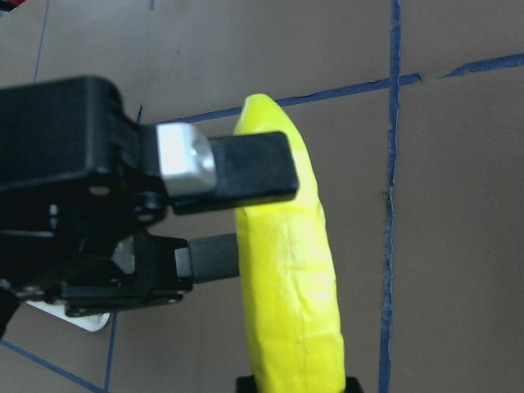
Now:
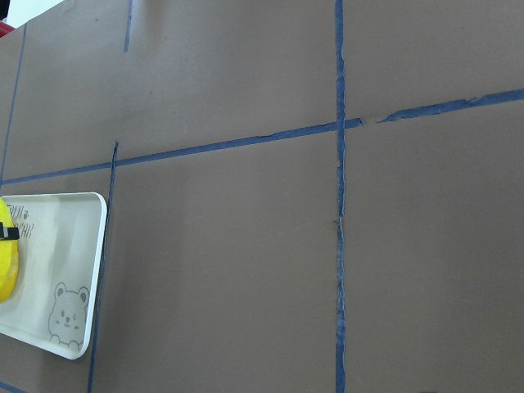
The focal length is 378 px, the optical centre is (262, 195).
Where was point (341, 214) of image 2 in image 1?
[391, 184]
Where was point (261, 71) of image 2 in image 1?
[301, 23]
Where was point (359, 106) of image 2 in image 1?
[417, 59]
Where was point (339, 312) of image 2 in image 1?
[386, 294]
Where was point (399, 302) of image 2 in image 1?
[460, 286]
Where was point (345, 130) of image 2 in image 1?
[400, 88]
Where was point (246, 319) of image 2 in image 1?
hidden
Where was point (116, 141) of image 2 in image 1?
[141, 104]
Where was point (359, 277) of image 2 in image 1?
[410, 255]
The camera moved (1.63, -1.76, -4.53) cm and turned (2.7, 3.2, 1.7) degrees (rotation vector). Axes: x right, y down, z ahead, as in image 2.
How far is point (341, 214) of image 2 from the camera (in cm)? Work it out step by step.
In image 1: (391, 184)
Lens distortion: small
With the camera's turn undone = (391, 184) rotated by (-2.7, -3.2, -1.7) degrees = (368, 198)
Shift in x = 368 − 341 = 27 px
Pixels from centre = 368 − 262 = 106 px
Depth = (focal length × move right − pixels from centre × move ahead) / shift = (378 × 1.63 − 106 × (-4.53)) / 27 = (616.14 − (-480.18)) / 27 = 1096.32 / 27 = 40.6 cm
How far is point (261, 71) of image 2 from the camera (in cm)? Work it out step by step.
In image 1: (301, 23)
Lens distortion: small
With the camera's turn undone = (301, 23) rotated by (-2.7, -3.2, -1.7) degrees = (274, 44)
Shift in y = 44 − 71 = -27 px
Pixels from centre = 44 − 195 = -151 px
Depth = (focal length × move down − pixels from centre × move ahead) / shift = (378 × (-1.76) − (-151) × (-4.53)) / (-27) = (-665.28 − 684.03) / (-27) = -1349.31 / (-27) = 50.0 cm
